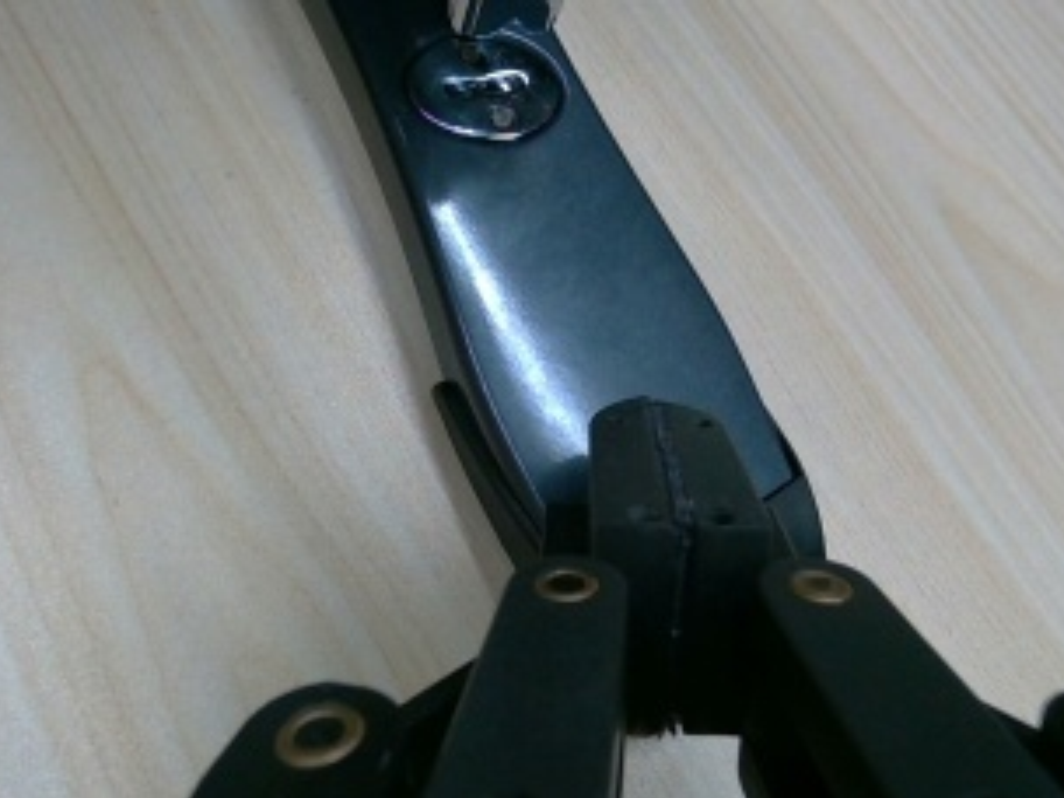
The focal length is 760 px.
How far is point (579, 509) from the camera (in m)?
0.09
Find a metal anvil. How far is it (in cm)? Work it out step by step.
Location: (488, 85)
Endpoints: (411, 89), (561, 89)
Span in pixels = 561 - 411 = 150 px
True span: about 2.6 cm
Distance from the camera = focal length * true span / span in pixels = 760 * 2.6 / 150 = 13.2 cm
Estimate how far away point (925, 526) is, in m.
0.15
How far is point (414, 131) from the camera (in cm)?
12.5
